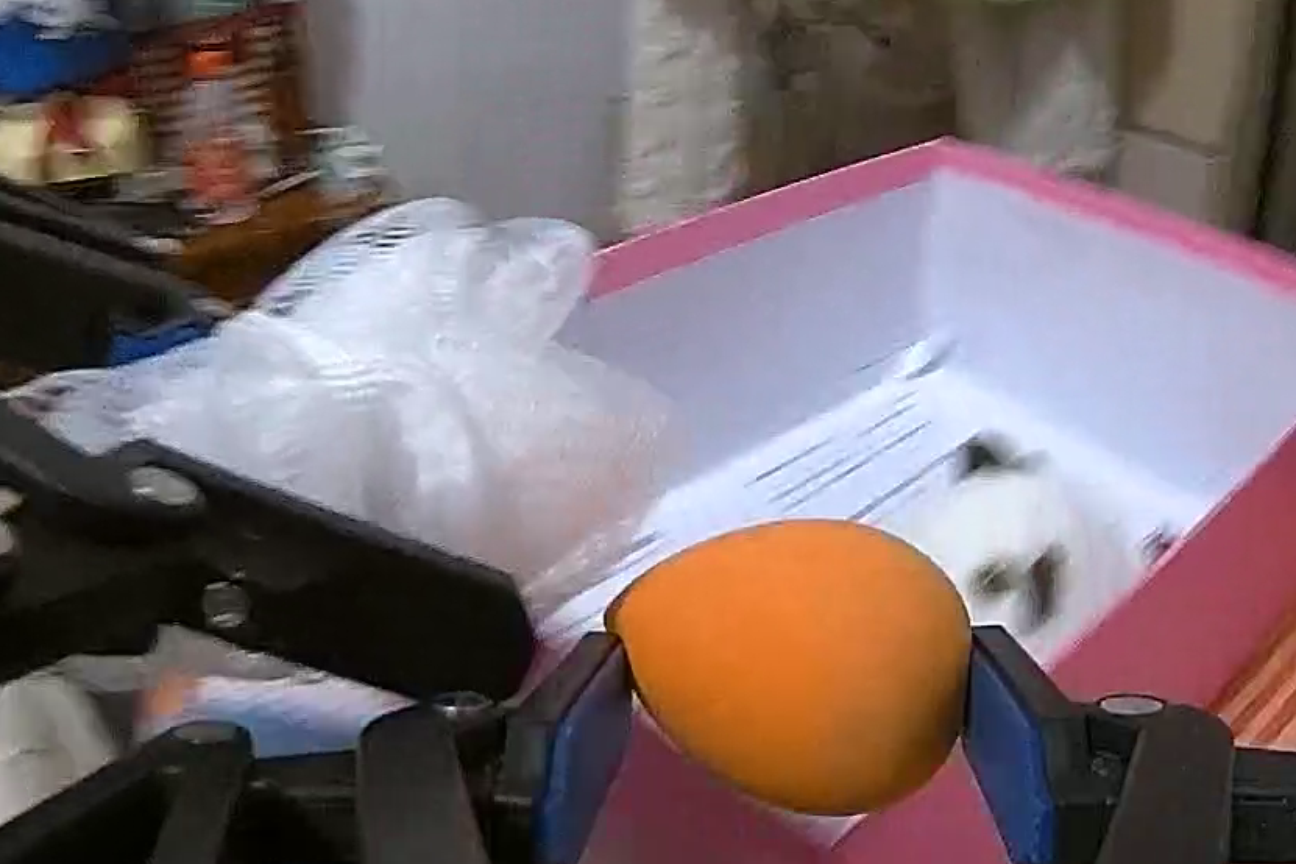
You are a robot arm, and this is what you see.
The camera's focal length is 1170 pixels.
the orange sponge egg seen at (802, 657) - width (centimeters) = 3.8
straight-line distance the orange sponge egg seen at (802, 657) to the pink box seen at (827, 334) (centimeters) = 34.0
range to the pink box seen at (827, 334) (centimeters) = 46.3
